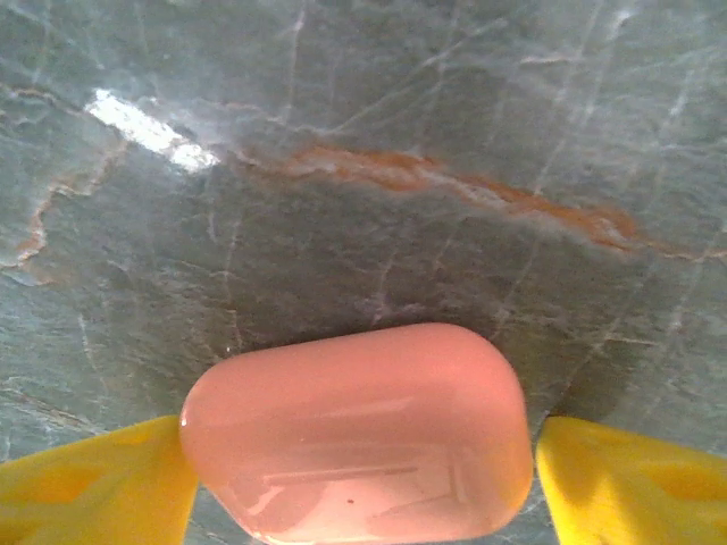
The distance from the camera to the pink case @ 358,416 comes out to 6.8 cm.
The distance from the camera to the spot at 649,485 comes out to 6.5 cm.
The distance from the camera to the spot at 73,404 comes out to 9.9 cm.
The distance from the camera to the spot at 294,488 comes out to 7.4 cm.
